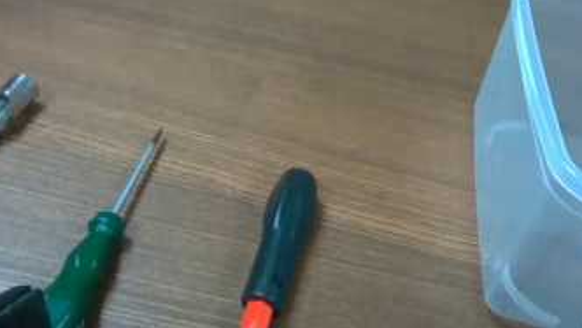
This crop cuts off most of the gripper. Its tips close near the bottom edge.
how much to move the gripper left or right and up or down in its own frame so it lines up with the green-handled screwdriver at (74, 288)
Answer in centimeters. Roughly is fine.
left 10 centimeters / down 9 centimeters
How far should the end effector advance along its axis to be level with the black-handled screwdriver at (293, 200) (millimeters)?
approximately 153 millimeters
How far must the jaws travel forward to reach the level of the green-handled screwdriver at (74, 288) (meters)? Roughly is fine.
approximately 0.10 meters
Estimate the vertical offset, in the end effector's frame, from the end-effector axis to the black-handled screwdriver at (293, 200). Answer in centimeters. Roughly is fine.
down 8 centimeters
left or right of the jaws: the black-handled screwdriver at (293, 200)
left
